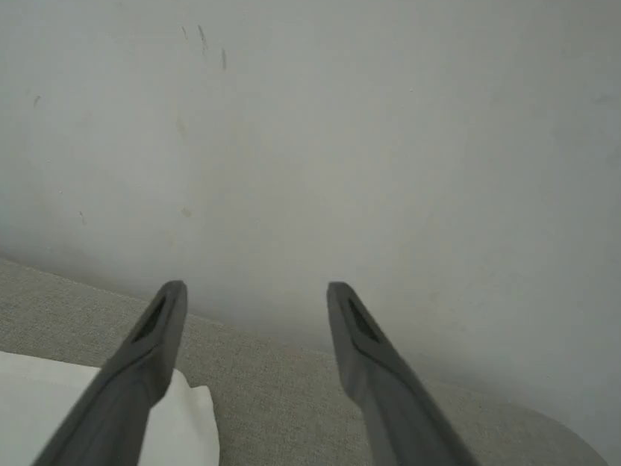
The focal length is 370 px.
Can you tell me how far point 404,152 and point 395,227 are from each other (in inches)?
2.83

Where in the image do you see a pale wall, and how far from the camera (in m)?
(260, 90), 0.290 m

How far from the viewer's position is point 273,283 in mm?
407

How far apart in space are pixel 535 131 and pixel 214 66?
24.3 centimetres

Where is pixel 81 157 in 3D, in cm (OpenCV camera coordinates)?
(-22.9, -7.6, 34.3)

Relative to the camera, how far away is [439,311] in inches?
15.78

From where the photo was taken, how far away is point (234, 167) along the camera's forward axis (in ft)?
1.09

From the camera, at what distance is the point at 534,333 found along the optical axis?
0.40m

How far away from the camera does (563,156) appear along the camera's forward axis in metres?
0.30

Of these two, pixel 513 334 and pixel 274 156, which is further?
pixel 513 334

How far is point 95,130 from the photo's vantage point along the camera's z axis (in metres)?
0.32

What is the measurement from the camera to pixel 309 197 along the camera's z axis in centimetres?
34.1

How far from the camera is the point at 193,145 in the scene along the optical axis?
323 mm

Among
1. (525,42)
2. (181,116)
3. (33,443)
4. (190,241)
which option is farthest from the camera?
(190,241)

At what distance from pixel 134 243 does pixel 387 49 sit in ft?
1.04

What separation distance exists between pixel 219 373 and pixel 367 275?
178mm

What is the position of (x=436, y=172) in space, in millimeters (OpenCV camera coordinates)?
(100, -48, 315)

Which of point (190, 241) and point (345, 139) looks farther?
point (190, 241)
